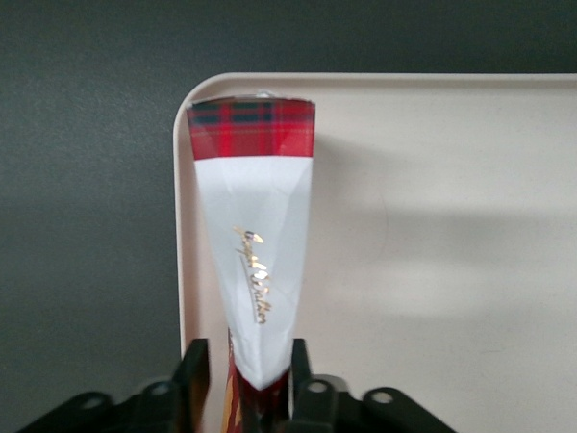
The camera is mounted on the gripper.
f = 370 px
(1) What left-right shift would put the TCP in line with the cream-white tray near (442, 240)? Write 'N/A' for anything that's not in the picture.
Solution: 0.113 m right
